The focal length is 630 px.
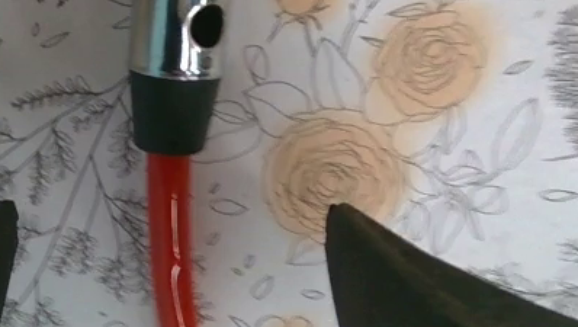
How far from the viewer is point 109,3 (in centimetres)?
16.4

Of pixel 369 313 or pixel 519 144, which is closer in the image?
pixel 369 313

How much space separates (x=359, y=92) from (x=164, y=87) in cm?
5.4

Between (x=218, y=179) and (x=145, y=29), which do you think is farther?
(x=218, y=179)

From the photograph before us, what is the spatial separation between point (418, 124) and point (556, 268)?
5.7 centimetres

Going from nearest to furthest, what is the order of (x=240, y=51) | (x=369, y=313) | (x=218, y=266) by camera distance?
(x=369, y=313), (x=240, y=51), (x=218, y=266)

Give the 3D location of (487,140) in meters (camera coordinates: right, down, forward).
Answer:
(0.051, -0.006, 0.177)

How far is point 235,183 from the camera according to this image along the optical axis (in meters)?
0.181

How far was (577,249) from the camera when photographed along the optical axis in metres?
0.187

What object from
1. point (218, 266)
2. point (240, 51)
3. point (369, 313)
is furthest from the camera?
point (218, 266)

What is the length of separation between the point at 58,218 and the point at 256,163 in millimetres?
64

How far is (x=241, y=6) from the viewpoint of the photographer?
16.5 centimetres

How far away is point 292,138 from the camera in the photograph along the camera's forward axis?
0.177m

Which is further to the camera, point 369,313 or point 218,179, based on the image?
point 218,179

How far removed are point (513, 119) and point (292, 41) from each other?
0.061 m

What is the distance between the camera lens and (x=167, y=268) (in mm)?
183

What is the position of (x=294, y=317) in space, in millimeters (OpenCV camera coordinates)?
(1, 47, 195)

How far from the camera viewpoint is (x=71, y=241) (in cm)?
18.8

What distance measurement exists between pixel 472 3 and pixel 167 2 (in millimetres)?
77

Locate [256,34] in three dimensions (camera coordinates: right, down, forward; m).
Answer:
(-0.009, -0.035, 0.168)

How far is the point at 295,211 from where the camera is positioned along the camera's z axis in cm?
18.4

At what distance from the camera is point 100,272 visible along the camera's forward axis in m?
0.191

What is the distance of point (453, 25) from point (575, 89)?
35mm
